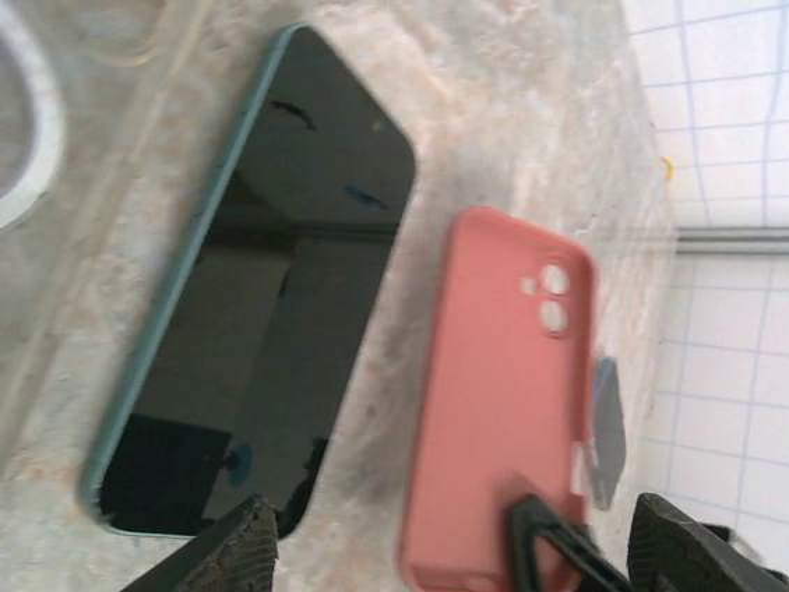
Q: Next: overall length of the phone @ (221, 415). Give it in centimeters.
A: 14.4
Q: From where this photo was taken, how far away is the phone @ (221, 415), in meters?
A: 0.147
